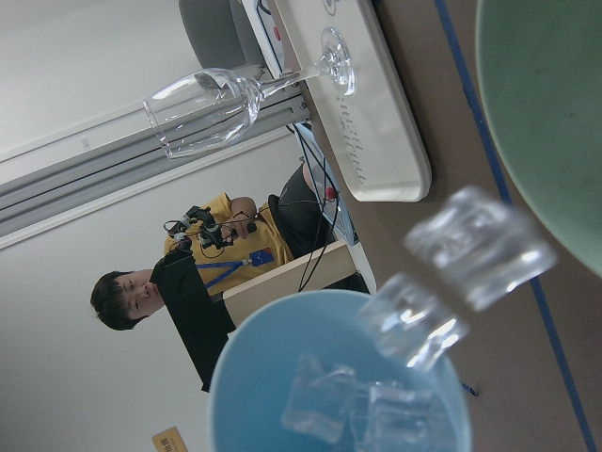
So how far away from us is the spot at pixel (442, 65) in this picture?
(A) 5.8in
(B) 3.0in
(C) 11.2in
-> C
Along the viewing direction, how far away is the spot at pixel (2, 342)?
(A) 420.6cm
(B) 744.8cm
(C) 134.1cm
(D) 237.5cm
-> D
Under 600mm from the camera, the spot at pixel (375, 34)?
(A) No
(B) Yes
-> B
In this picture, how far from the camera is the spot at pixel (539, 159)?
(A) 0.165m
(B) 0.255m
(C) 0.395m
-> A
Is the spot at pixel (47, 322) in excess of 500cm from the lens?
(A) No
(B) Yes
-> A
